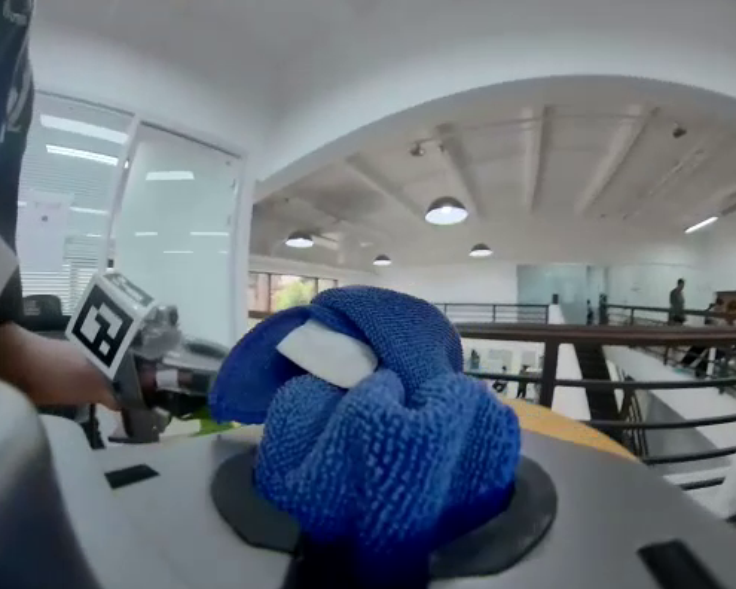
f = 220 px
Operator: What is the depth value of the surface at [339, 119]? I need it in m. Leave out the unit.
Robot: 1.32
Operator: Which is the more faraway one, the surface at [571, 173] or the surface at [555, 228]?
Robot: surface at [555, 228]
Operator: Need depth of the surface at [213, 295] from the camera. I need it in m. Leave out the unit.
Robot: 1.60
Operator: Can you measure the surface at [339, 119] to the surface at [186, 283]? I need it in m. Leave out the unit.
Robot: 1.60
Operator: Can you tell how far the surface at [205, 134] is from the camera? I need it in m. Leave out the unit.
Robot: 1.38
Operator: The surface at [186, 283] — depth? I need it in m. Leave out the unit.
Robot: 1.45
